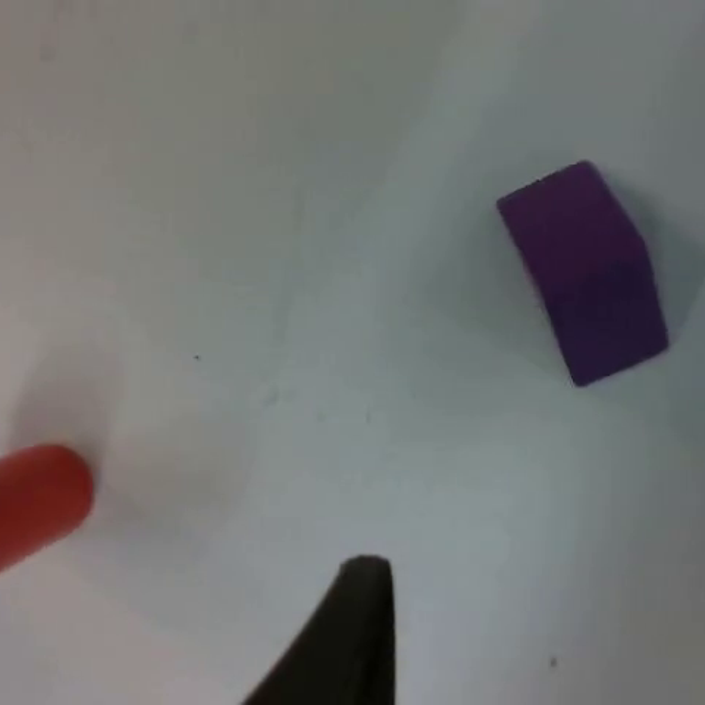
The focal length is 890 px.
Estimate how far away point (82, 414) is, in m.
0.272
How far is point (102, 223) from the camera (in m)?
0.271
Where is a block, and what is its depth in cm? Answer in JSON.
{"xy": [583, 273], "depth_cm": 22.4}
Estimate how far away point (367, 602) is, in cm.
10.1
